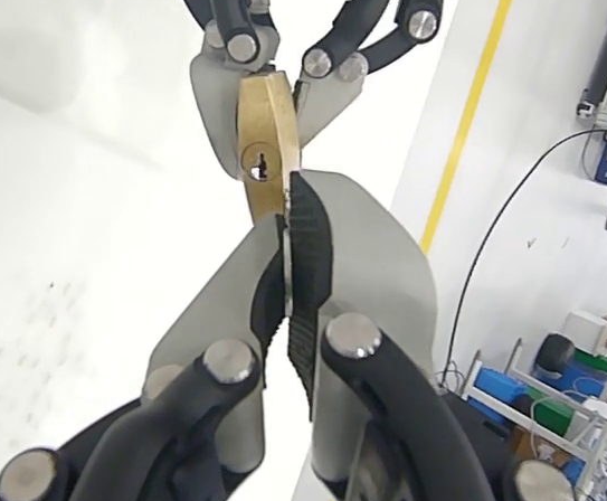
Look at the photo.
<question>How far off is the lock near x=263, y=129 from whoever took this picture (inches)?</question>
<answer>6.4</answer>
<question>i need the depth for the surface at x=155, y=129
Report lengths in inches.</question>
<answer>13.4</answer>
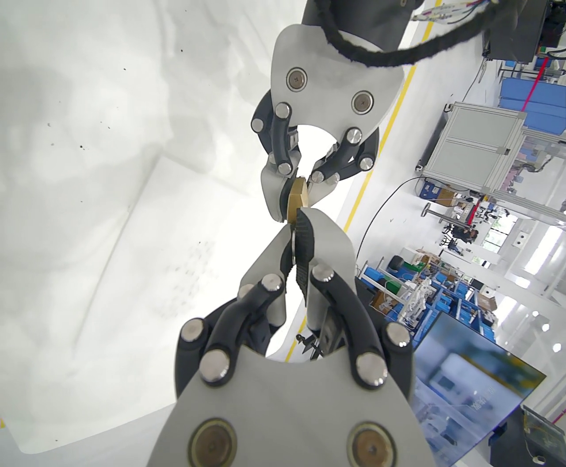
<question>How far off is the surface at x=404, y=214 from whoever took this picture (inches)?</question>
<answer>135.5</answer>
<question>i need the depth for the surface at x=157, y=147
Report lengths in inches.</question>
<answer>9.0</answer>
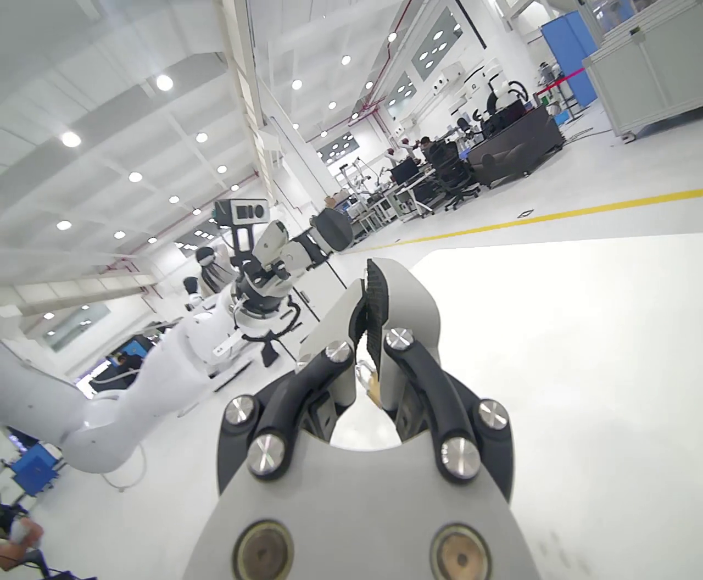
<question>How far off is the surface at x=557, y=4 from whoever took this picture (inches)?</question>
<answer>190.9</answer>
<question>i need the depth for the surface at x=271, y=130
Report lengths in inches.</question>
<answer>209.4</answer>
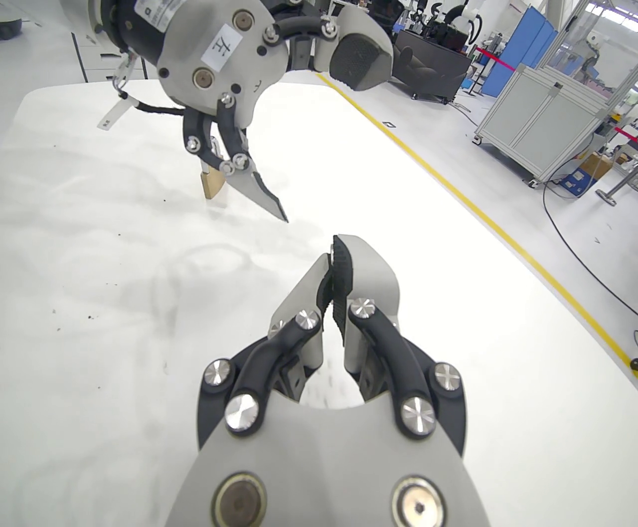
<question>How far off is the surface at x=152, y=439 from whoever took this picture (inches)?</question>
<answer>5.5</answer>
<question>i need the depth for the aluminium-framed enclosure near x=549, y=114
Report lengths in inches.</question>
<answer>86.8</answer>
